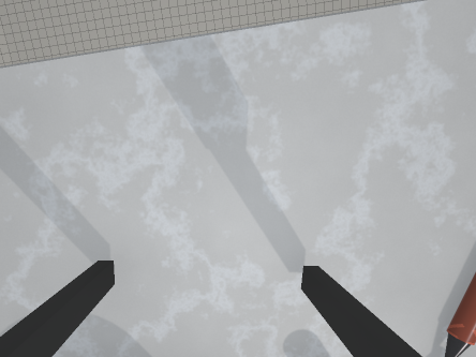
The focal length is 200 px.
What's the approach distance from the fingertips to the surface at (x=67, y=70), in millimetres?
6 millimetres.
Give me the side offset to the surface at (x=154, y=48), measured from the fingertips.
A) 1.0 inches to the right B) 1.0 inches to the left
B) 1.0 inches to the left
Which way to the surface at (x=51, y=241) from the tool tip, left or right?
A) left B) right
A) left
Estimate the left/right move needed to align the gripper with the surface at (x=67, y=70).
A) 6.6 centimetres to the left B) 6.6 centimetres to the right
A) 6.6 centimetres to the left
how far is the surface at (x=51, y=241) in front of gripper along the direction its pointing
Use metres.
0.005 metres.
